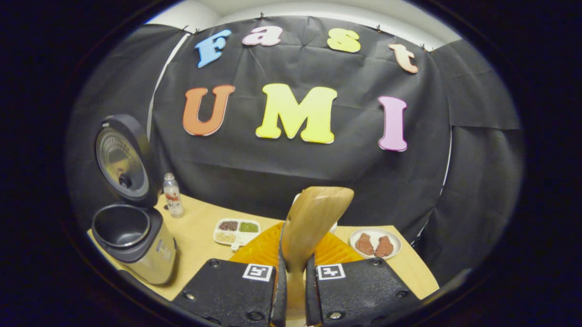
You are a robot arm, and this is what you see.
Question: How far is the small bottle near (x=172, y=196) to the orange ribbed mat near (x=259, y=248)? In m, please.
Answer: 0.550 metres

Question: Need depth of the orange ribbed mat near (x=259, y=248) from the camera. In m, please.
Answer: 0.092 metres

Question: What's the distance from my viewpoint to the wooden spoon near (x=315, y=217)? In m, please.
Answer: 0.075 metres

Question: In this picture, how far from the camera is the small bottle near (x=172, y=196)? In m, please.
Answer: 0.438 metres

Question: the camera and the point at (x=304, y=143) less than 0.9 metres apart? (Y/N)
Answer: Y

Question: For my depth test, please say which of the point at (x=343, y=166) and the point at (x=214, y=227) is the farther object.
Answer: the point at (x=343, y=166)

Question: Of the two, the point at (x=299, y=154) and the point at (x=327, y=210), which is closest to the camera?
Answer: the point at (x=327, y=210)

